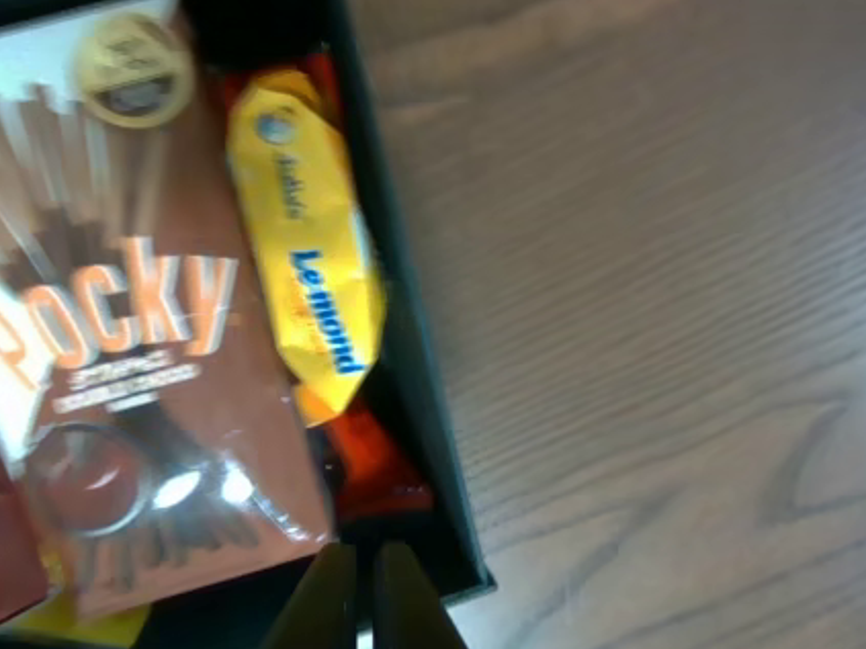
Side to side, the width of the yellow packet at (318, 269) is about 0.03m.
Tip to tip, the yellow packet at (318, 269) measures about 0.08m.
